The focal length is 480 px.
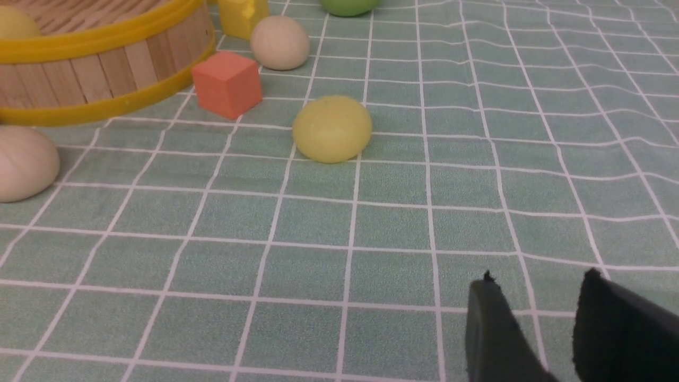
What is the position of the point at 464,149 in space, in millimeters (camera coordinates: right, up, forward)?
(80, 35, 335)

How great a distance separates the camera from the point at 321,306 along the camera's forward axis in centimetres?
23.2

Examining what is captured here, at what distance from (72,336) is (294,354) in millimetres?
101

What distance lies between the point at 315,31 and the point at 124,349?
0.359 m

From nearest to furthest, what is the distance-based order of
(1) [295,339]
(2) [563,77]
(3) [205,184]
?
1. (1) [295,339]
2. (3) [205,184]
3. (2) [563,77]

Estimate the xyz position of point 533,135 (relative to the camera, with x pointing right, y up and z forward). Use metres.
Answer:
(0.128, 0.045, 0.335)

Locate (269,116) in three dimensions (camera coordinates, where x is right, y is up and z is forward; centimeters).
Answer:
(-6.0, 6.2, 35.8)

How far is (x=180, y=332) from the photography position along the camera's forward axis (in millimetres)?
221

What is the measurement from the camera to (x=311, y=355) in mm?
212

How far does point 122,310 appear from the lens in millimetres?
229

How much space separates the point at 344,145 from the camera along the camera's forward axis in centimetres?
30.0

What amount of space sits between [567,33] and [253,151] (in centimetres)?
31.0

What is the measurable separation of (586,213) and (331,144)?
0.153m

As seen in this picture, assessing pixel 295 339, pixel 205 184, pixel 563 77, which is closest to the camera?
pixel 295 339

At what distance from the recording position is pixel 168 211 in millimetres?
280

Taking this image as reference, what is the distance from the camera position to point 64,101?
0.339m

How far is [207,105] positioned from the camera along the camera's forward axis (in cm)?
35.9

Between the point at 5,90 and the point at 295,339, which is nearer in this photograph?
the point at 295,339

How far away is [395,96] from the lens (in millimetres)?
394

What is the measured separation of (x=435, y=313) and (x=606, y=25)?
1.171 feet

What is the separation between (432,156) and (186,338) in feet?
0.644

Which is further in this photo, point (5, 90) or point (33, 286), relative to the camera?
point (5, 90)

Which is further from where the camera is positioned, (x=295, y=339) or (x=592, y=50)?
(x=592, y=50)
